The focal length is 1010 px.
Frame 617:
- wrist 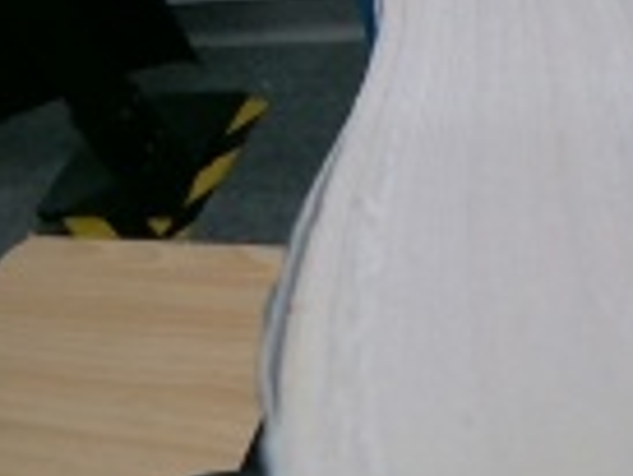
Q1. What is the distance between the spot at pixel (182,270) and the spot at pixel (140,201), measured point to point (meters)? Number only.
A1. 1.12

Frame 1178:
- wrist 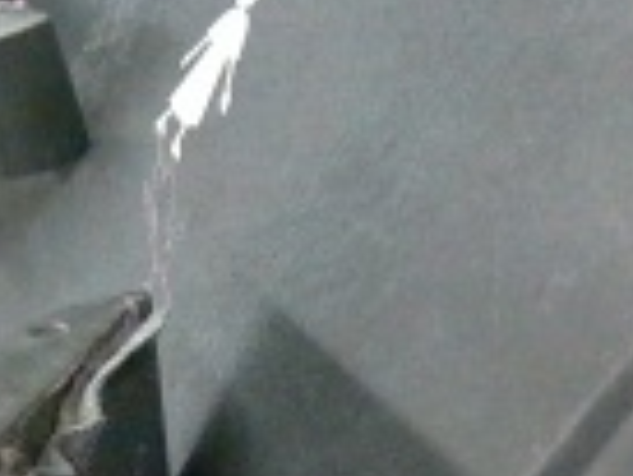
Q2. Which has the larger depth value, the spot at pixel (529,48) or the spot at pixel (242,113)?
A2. spot at pixel (242,113)

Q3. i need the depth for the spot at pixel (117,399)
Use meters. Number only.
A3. 0.08

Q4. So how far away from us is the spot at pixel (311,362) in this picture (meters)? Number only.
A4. 0.09

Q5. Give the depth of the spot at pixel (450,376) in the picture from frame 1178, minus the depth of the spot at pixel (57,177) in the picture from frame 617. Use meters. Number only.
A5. -1.81

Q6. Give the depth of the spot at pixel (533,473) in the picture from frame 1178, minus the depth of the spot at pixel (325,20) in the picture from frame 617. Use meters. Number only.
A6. -1.79

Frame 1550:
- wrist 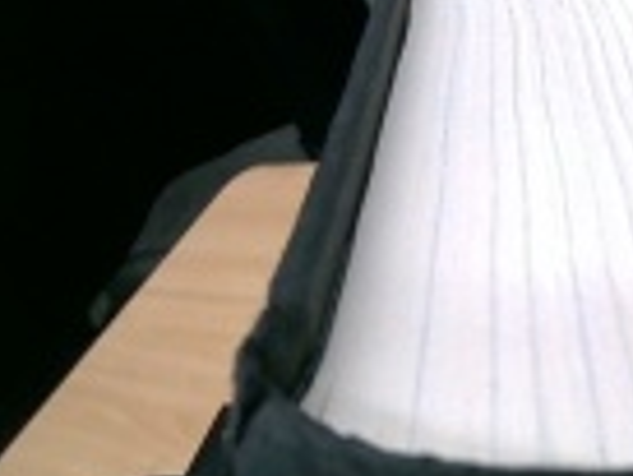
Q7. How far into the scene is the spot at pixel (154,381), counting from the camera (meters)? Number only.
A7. 0.67

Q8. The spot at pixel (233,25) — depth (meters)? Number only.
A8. 1.77

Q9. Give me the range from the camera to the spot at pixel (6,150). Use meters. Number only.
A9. 1.72

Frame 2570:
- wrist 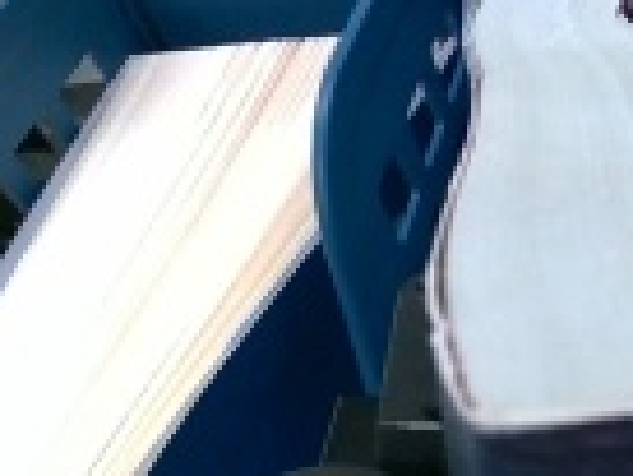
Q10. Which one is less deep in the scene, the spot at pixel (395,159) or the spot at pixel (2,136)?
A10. spot at pixel (395,159)

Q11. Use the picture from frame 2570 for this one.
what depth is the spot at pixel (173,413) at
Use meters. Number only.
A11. 0.15

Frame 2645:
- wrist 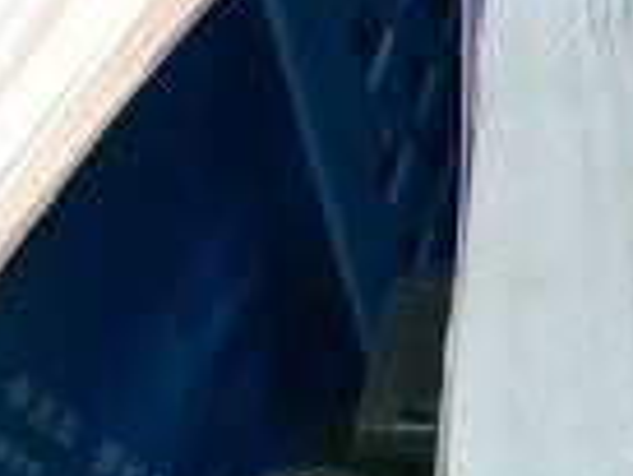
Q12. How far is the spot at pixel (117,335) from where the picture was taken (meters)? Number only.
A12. 0.16

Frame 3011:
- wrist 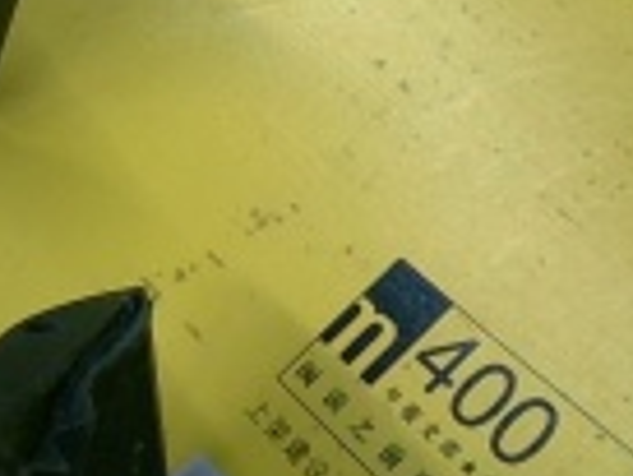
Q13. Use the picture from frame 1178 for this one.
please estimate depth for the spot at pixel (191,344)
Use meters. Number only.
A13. 0.11

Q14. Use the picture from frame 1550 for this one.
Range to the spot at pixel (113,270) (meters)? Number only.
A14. 1.94

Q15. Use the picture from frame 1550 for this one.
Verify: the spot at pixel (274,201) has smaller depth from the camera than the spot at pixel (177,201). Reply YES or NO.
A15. YES.

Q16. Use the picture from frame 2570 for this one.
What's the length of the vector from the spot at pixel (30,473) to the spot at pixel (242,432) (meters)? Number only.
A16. 0.03

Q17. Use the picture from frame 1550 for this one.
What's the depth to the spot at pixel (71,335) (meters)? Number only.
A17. 1.90

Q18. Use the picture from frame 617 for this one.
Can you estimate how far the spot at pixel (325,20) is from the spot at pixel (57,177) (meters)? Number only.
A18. 0.55

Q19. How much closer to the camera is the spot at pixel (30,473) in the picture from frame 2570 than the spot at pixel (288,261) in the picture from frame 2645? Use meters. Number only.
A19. 0.04

